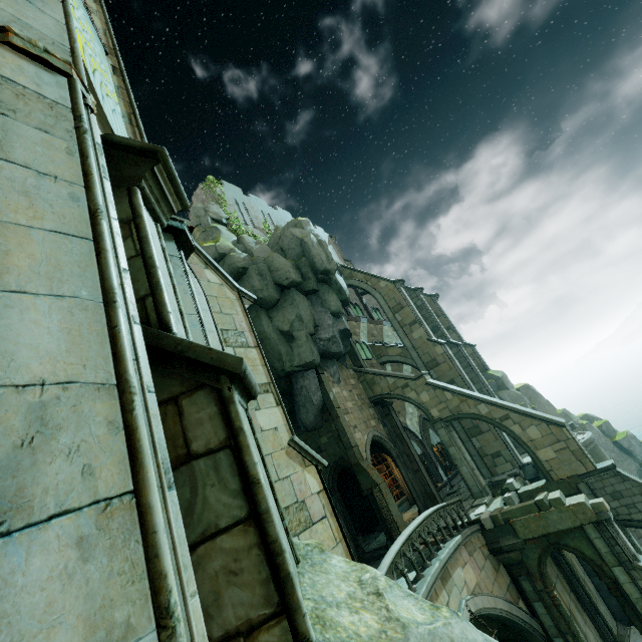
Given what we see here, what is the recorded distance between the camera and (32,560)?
3.45 ft

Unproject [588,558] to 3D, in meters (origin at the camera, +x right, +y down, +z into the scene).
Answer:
(10.25, 9.09, 12.30)

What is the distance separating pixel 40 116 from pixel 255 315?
63.2 ft

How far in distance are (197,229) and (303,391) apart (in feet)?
48.5

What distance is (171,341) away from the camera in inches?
93.7

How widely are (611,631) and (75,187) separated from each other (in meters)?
24.6

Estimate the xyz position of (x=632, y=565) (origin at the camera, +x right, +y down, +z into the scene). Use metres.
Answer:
(11.12, 8.72, 11.46)

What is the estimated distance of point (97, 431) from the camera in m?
1.39

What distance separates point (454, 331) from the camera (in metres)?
32.0

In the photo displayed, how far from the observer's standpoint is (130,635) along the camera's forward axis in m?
1.10

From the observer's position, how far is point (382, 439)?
840 inches

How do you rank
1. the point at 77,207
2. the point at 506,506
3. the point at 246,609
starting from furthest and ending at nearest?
the point at 506,506 → the point at 77,207 → the point at 246,609

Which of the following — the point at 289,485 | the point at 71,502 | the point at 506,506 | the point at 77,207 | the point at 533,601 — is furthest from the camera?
the point at 506,506

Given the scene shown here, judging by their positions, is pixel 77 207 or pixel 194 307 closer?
pixel 77 207

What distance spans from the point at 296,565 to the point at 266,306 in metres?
19.6

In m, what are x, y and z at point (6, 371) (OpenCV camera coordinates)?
(-1.27, 0.20, 1.29)

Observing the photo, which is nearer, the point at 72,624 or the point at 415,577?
the point at 72,624

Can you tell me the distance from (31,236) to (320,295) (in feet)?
70.3

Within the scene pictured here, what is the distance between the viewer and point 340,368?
902 inches

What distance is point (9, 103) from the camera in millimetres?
2125

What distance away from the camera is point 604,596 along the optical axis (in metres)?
17.3

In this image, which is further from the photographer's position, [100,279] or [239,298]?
[239,298]

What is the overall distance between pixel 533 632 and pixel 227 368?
18.6m
